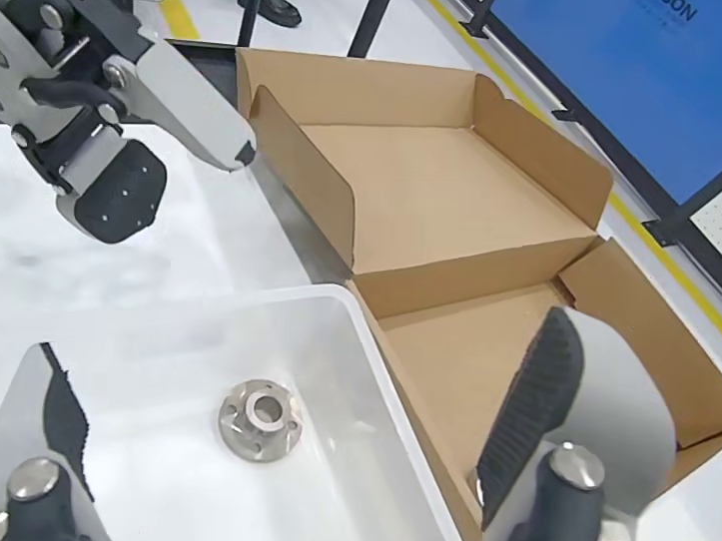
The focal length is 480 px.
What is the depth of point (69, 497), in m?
0.075
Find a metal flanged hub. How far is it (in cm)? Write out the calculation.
Location: (259, 420)
Edges: (245, 382), (270, 462)
Apparent size = sqrt((270 - 245)^2 + (462 - 382)^2) = 84 px
True size: about 5.5 cm
Distance from the camera = focal length * true size / apparent size = 480 * 5.5 / 84 = 31.4 cm
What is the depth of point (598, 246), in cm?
47.5
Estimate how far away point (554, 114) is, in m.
2.185
